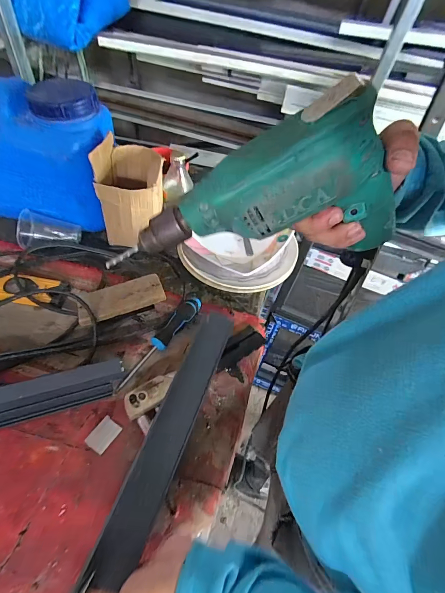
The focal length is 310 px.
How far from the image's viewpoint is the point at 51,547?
361 millimetres

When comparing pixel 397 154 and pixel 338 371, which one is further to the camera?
pixel 338 371

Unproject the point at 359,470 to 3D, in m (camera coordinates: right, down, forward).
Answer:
(0.098, 0.124, 0.222)

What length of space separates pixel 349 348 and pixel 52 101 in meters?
0.573

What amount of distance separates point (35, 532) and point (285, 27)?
4.273ft

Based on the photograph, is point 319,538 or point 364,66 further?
point 364,66

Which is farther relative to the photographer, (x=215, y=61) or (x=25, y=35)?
(x=25, y=35)

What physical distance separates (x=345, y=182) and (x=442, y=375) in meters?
0.137

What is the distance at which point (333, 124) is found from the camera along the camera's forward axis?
19.2 cm

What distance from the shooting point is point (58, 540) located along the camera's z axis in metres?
0.365

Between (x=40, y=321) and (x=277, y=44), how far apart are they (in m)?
1.087

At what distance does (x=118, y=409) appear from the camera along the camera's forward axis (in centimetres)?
46.0

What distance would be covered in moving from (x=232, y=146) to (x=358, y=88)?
122.5 cm

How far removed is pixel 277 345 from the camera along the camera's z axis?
136.1 centimetres

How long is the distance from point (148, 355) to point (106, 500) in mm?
203

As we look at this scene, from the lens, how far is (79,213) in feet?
2.042

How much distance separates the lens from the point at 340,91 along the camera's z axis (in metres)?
0.188

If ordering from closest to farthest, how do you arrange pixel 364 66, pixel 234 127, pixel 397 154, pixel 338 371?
1. pixel 397 154
2. pixel 338 371
3. pixel 364 66
4. pixel 234 127

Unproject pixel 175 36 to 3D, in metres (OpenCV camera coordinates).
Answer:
(-0.162, -0.890, 1.067)

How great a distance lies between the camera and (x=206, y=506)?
405 mm

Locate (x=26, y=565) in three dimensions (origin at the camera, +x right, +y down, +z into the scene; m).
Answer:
(-0.220, 0.303, 0.350)

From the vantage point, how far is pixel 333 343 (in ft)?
1.014

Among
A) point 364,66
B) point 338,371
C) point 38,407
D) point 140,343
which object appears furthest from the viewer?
point 364,66
